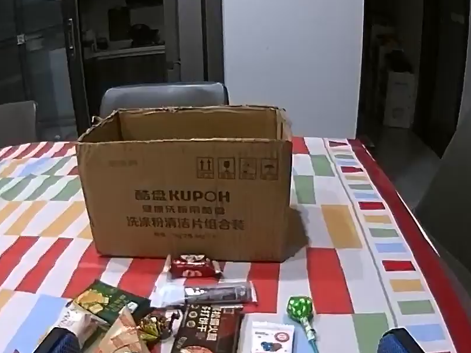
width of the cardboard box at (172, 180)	22.5 centimetres.
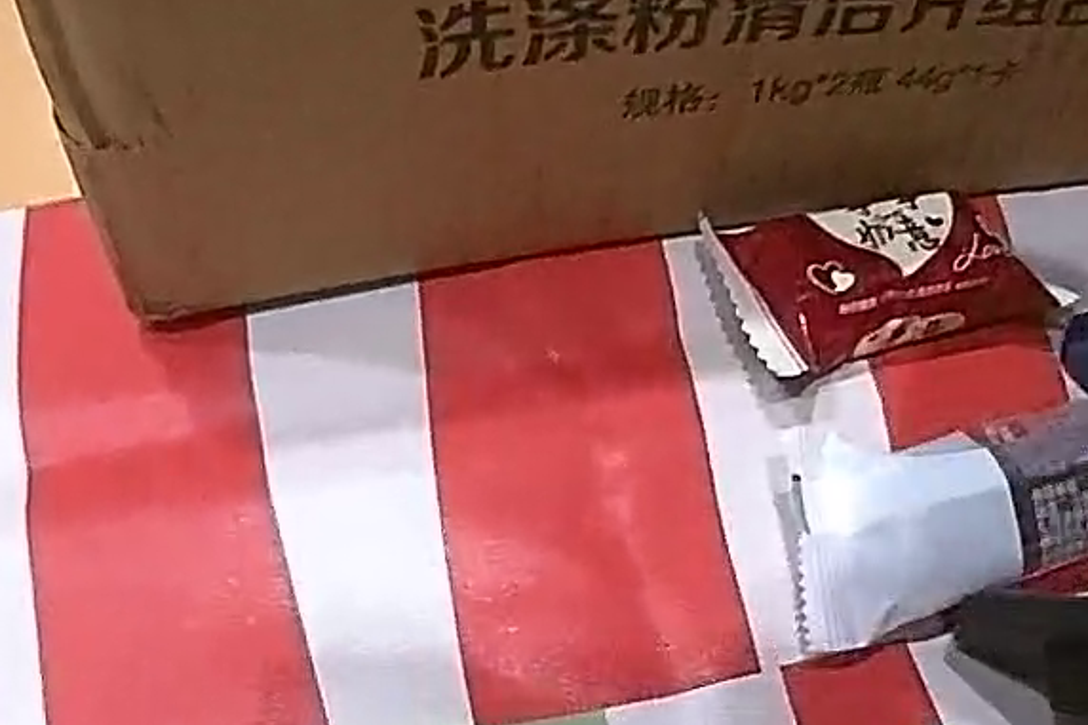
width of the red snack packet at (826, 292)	2.4 centimetres.
